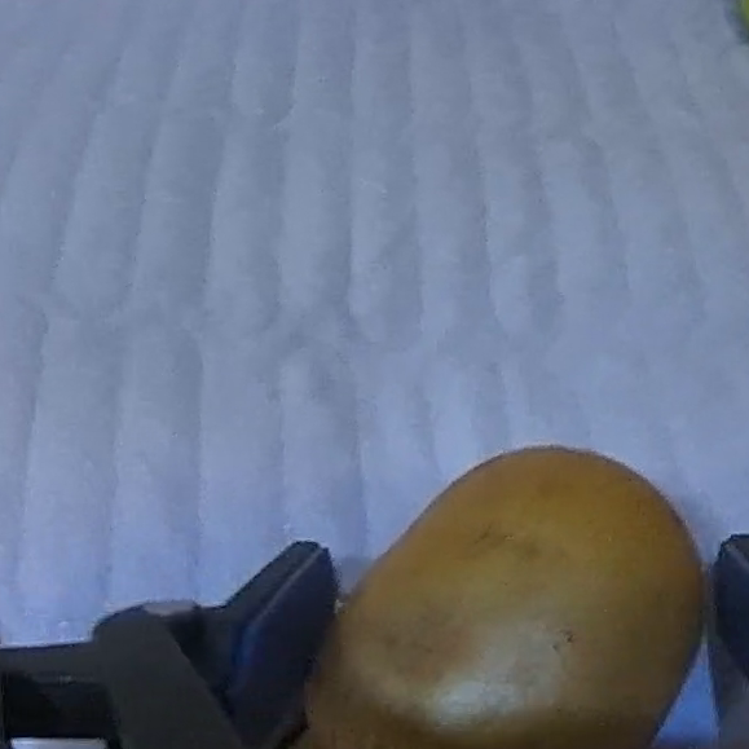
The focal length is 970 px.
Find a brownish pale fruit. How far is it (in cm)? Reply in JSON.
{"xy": [498, 669], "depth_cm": 12.0}
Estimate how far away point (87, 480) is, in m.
0.162
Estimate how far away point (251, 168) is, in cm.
22.7
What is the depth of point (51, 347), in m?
0.178
